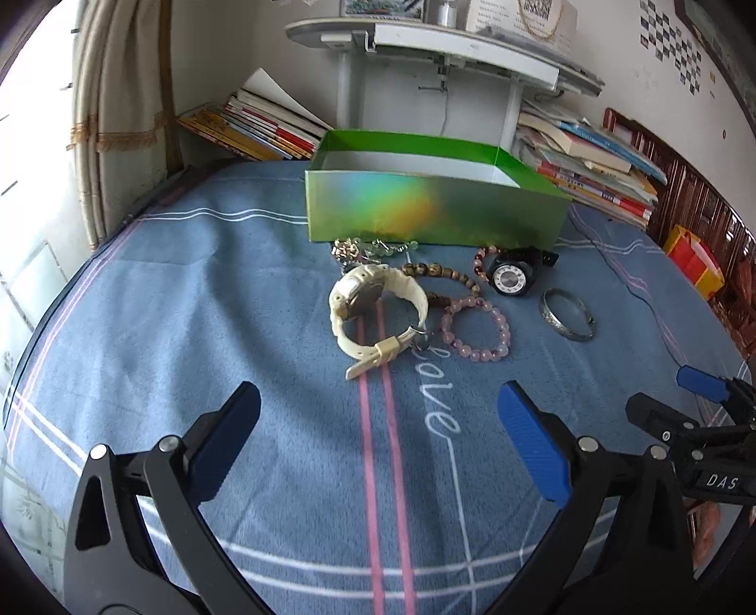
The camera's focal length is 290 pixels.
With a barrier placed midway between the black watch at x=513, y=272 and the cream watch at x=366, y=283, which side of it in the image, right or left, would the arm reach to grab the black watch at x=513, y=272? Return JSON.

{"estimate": "right"}

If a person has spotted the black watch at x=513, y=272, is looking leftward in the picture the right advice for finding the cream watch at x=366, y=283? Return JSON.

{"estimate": "yes"}

